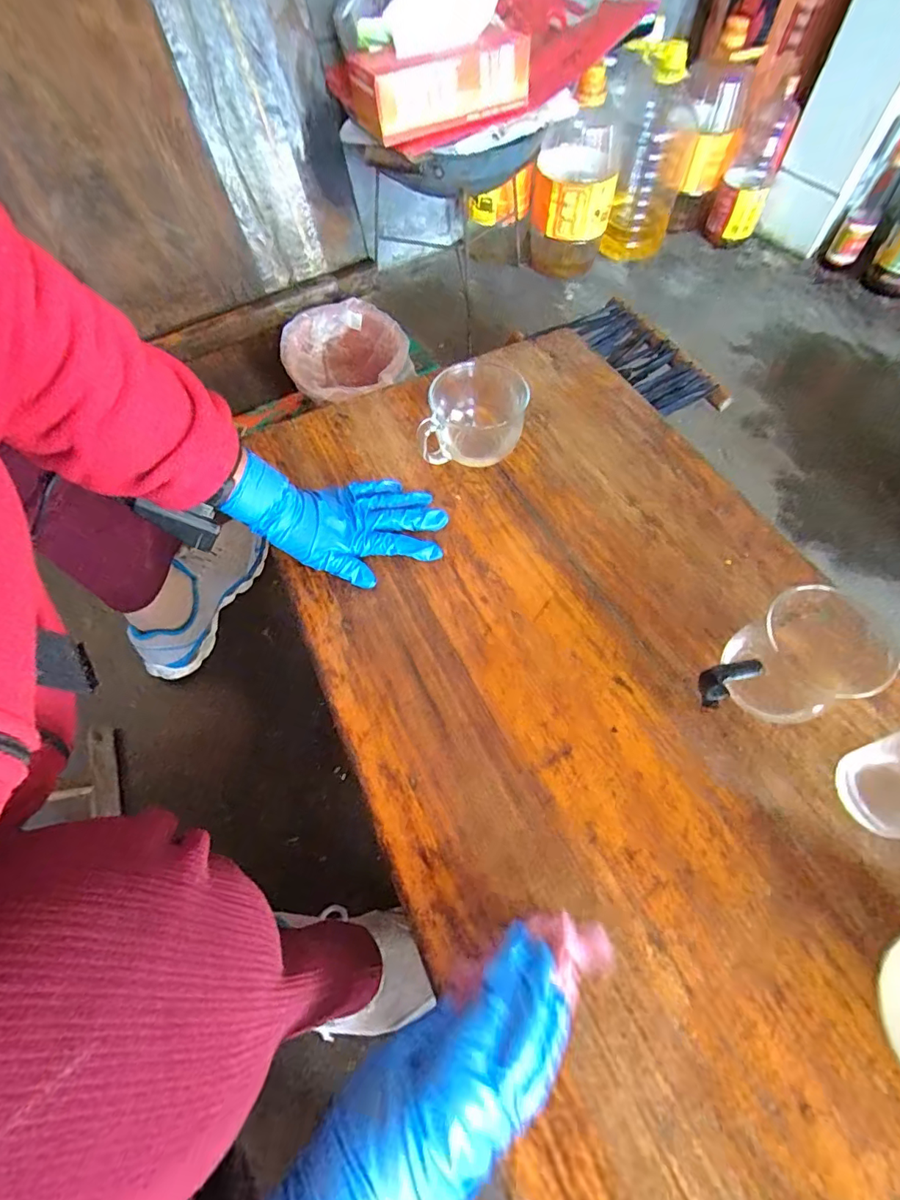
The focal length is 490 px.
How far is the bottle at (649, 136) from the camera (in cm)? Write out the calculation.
Opposite edges: (673, 39), (636, 262)
Physical size ~ 46.6 cm
Apparent size = sqrt((673 - 636)**2 + (262 - 39)**2) = 226 px
Distance from the camera = focal length * physical size / apparent size = 490 * 46.6 / 226 = 101.0 cm
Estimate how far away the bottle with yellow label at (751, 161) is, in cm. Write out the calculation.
Opposite edges: (787, 76), (721, 247)
Physical size ~ 38.2 cm
Apparent size = sqrt((787 - 721)**2 + (247 - 76)**2) = 183 px
Distance from the camera = focal length * physical size / apparent size = 490 * 38.2 / 183 = 102.3 cm
